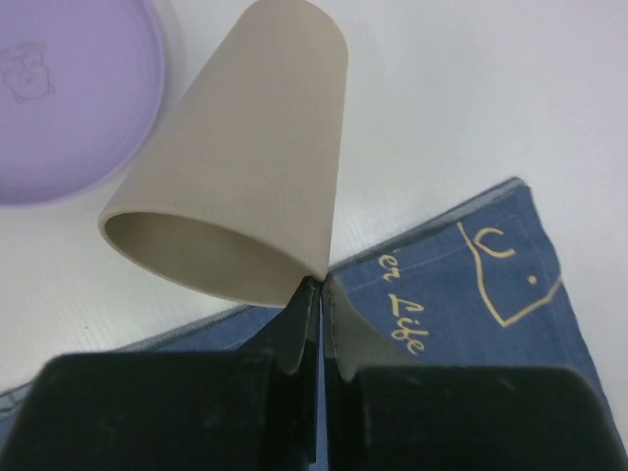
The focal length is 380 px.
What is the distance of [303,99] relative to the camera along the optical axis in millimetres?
151

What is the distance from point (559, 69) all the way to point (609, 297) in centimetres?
22.2

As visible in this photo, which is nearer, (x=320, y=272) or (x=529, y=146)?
(x=320, y=272)

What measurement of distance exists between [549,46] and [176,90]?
33.4 centimetres

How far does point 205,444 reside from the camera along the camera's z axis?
0.03 m

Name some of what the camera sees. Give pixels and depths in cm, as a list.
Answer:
- purple plate [69, 89]: 28.0 cm
- beige cup [246, 168]: 12.4 cm

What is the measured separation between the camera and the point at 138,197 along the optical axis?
11.5 centimetres

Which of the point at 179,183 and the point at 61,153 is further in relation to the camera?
the point at 61,153

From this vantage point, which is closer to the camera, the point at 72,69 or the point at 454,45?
the point at 72,69

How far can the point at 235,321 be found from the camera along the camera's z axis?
29.7cm

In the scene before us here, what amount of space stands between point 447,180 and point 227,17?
22.7cm

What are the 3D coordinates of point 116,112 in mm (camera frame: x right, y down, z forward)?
(-152, -93, 285)

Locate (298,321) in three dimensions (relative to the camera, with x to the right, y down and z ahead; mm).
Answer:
(-5, 22, 97)

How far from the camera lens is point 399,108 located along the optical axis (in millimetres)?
327

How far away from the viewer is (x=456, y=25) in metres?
0.34

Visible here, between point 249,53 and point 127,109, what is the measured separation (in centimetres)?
17.4

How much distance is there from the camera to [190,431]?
0.03m

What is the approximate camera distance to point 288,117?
0.14 m
